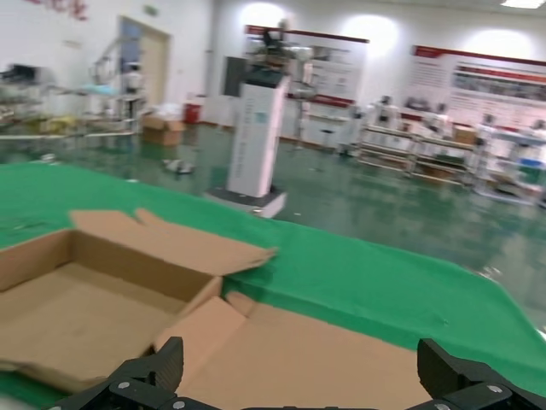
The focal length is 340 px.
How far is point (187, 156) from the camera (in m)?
4.755
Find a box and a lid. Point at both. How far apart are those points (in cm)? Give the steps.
Box: pixel (159, 131), depth ~ 534.2 cm
Lid: pixel (200, 251), depth ~ 57.1 cm
Difference across the image ~ 213.7 cm
Depth difference = 534.2 - 57.1 = 477.1 cm
Total distance = sqrt(difference across the image**2 + depth difference**2) = sqrt(213.7**2 + 477.1**2) = 522.8 cm
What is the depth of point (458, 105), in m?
5.900
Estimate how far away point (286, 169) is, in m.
4.909
